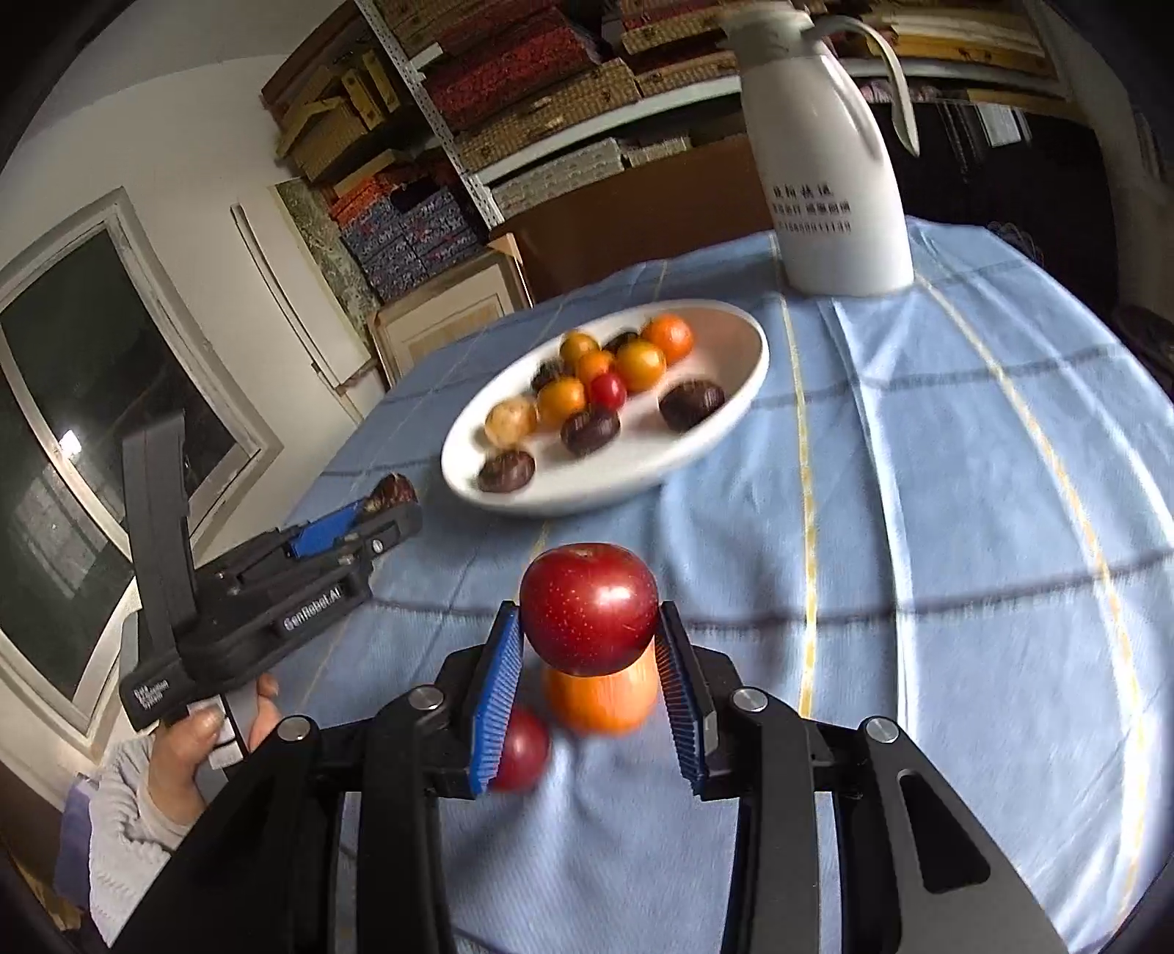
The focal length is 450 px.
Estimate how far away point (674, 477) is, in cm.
26.7
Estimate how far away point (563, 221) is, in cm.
109.4
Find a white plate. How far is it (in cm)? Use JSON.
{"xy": [731, 352], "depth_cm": 31.5}
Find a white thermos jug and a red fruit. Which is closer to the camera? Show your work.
White thermos jug: at (821, 157), depth ≈ 25.8 cm
Red fruit: at (588, 601), depth ≈ 11.2 cm
Compare the depths: 11.2 < 25.8
Closer: red fruit
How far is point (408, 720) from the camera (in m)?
0.070
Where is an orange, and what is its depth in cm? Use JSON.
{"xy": [670, 332], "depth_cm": 33.3}
